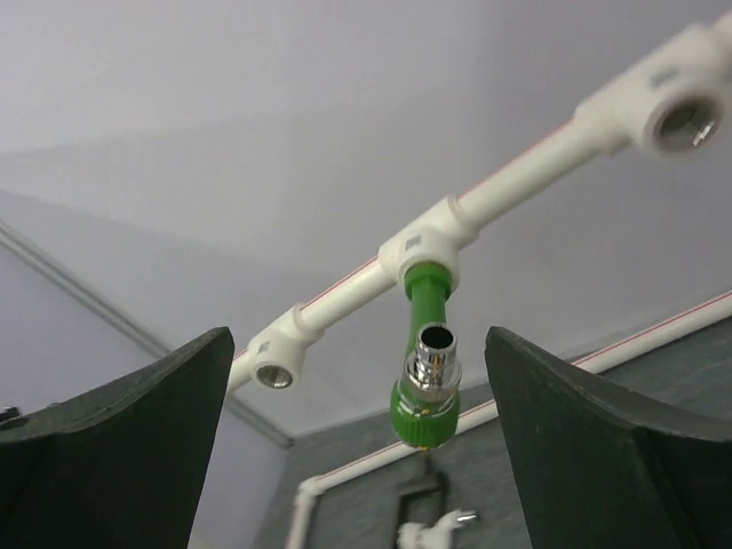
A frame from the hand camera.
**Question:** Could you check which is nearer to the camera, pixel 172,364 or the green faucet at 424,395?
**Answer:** pixel 172,364

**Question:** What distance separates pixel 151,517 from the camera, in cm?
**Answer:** 9.4 cm

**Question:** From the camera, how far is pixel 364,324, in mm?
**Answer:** 766 mm

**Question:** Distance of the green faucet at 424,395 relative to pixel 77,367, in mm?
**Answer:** 920 mm

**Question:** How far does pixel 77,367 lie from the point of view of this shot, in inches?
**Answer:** 34.4 in

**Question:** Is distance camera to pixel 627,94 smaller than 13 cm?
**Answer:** no

